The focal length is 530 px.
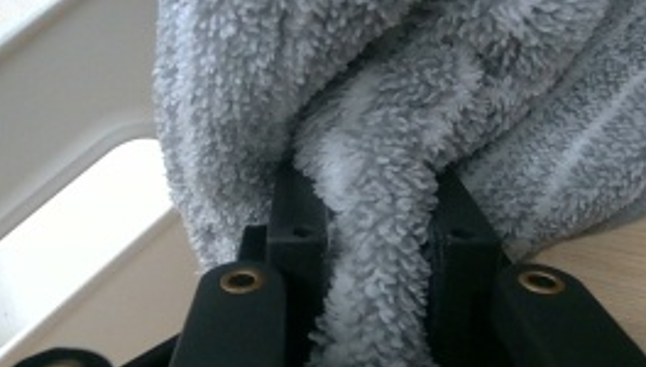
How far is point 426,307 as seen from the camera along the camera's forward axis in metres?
0.081

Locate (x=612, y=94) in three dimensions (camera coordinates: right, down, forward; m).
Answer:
(0.051, -0.016, 0.095)

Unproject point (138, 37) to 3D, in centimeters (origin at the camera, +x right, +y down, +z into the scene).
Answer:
(-4.8, -3.8, 13.6)

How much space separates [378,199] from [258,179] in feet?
0.072

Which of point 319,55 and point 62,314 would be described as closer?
point 319,55

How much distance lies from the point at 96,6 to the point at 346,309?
0.331 ft

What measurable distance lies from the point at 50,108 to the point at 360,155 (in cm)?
9.4

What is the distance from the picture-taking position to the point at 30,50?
12.6 cm

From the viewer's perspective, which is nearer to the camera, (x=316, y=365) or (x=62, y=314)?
(x=316, y=365)

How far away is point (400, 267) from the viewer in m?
0.079

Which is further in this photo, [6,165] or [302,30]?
[6,165]

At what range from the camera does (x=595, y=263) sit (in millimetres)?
188

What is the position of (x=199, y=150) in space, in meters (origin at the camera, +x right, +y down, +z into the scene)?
(-0.020, -0.005, 0.085)

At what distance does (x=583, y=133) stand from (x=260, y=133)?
0.057m

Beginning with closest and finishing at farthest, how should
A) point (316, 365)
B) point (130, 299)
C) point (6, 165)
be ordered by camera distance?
point (316, 365) < point (6, 165) < point (130, 299)

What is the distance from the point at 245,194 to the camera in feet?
0.300

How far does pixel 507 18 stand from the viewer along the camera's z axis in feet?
0.275

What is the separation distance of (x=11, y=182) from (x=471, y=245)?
0.115 m

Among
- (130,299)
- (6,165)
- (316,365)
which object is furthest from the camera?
(130,299)

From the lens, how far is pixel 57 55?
0.131 m

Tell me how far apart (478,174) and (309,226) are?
0.037 meters

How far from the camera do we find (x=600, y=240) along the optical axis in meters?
0.193

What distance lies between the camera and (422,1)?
8.6cm
